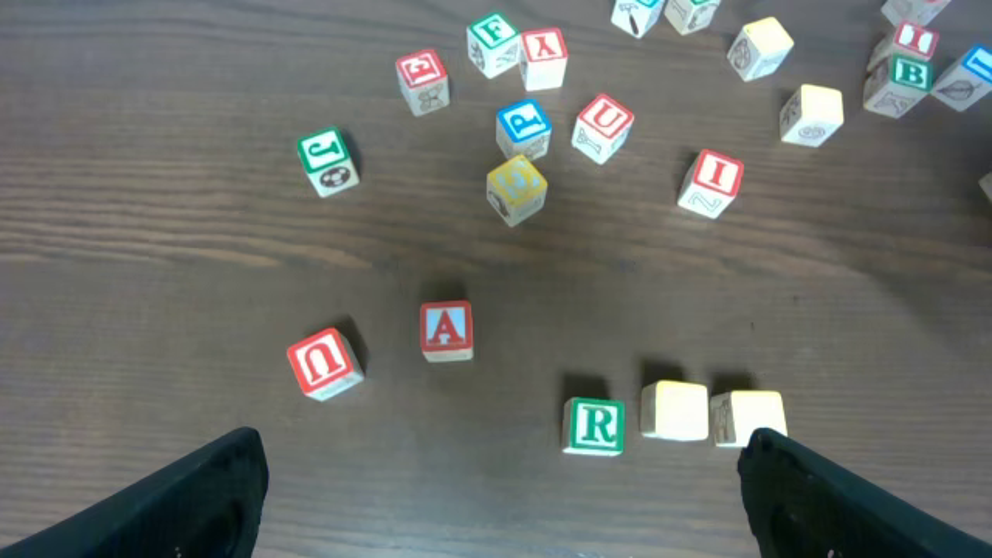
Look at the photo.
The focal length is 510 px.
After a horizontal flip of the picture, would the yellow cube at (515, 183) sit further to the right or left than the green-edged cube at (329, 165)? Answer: left
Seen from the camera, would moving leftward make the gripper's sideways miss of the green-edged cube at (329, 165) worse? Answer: no
